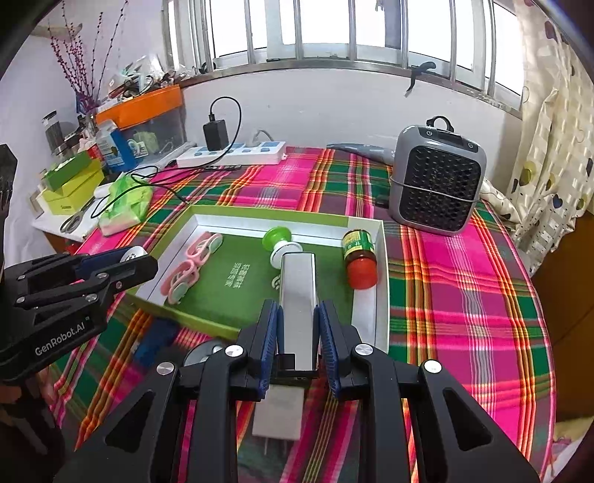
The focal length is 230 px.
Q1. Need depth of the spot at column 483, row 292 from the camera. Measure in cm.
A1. 19.3 centimetres

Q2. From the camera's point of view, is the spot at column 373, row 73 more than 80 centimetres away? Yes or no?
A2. No

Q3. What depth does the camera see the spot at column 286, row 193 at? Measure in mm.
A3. 333 millimetres

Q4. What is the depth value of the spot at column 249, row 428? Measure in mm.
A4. 129 millimetres

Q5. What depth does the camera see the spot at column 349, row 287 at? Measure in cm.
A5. 21.6 centimetres

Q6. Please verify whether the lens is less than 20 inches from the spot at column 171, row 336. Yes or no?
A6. Yes

